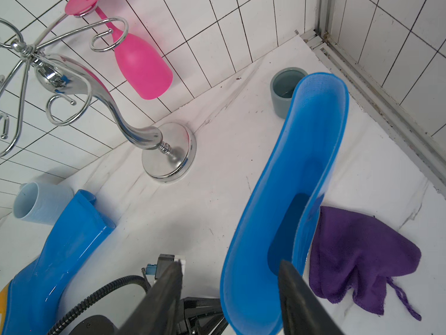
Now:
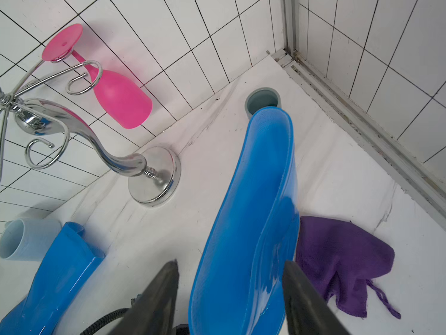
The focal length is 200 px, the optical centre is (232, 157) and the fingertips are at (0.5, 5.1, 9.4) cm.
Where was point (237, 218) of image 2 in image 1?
[272, 198]
